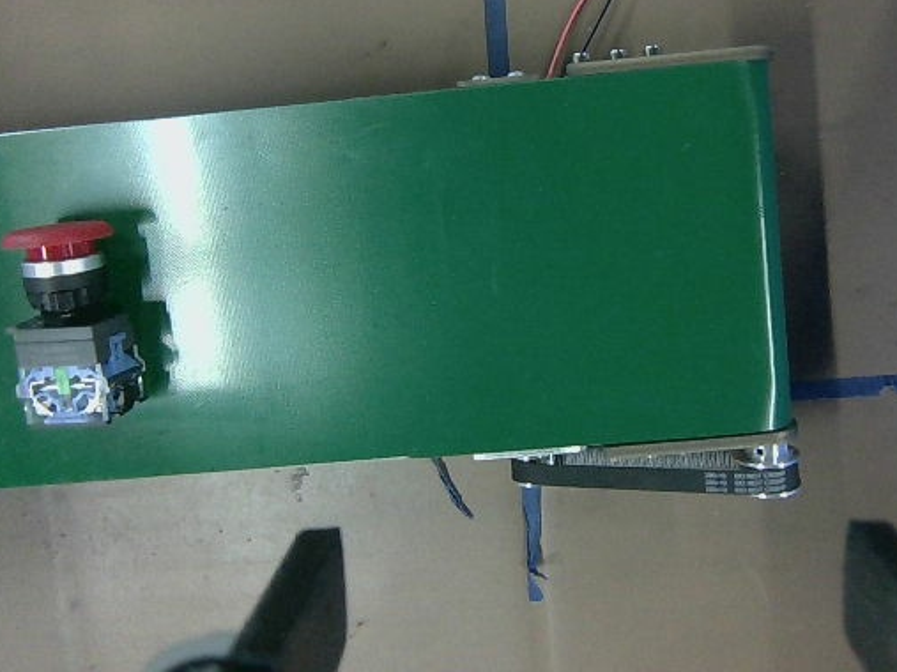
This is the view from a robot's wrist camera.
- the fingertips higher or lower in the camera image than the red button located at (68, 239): lower
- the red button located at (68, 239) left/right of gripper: left
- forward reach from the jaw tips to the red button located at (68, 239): 17.3 centimeters
